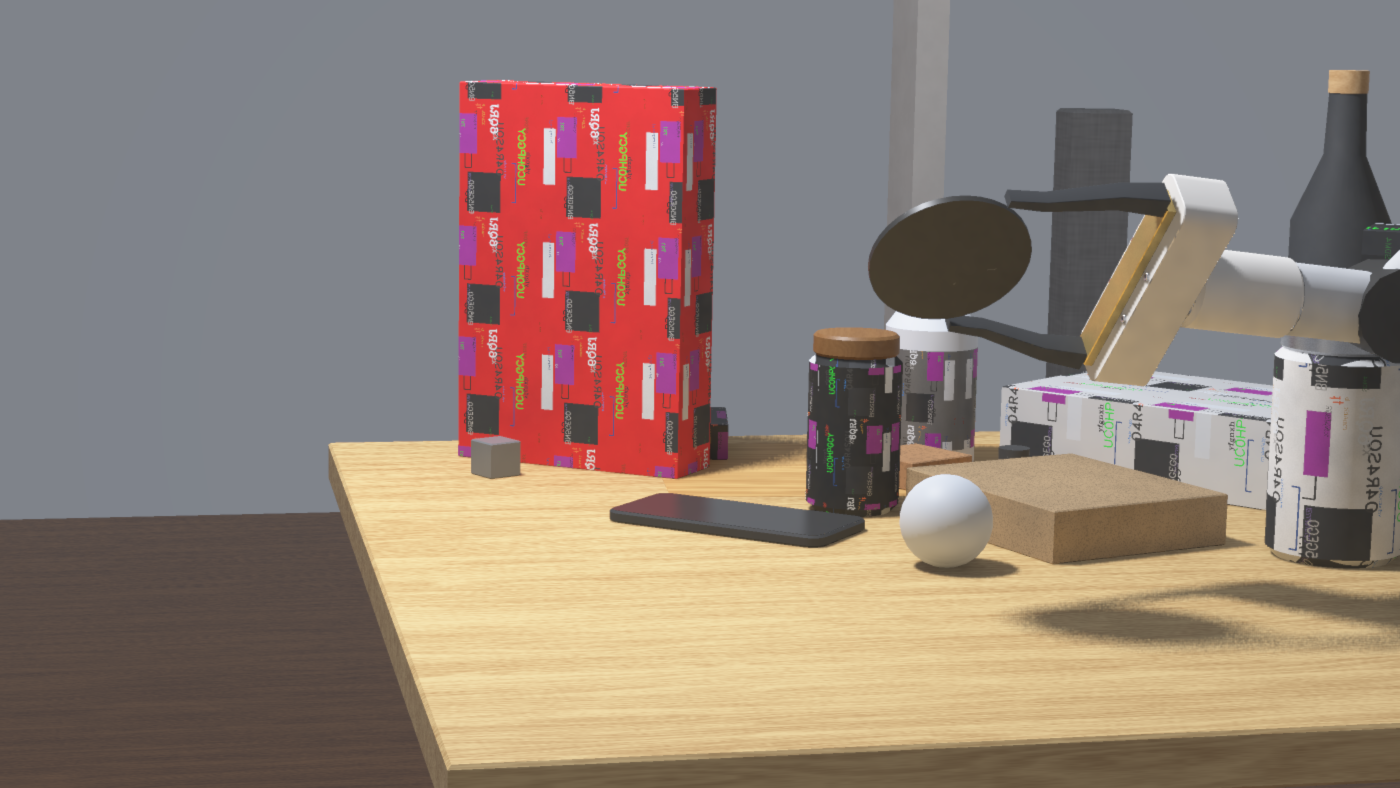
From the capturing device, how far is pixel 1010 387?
1.86 m

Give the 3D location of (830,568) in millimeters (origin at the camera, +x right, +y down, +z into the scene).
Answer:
(80, 107, 1532)

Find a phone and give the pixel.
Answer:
(738,520)

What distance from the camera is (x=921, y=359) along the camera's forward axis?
1855 millimetres

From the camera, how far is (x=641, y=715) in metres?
1.21

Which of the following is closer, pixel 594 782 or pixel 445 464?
pixel 594 782

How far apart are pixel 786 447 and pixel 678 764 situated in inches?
32.59

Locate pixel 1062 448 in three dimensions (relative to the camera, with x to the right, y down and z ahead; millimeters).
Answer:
(267, 40, 1839)

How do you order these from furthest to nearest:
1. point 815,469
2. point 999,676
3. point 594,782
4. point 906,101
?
point 906,101 → point 815,469 → point 999,676 → point 594,782

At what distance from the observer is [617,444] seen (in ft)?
6.00

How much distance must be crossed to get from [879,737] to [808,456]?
0.54m

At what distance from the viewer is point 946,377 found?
6.091 feet

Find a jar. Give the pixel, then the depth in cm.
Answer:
(1333, 456), 154.5 cm

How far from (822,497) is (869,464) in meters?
0.04

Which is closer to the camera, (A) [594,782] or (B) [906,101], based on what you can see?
(A) [594,782]

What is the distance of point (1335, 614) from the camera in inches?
56.59

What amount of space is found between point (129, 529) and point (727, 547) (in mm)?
4630

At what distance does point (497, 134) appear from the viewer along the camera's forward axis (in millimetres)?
1839

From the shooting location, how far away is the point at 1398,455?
155.5cm
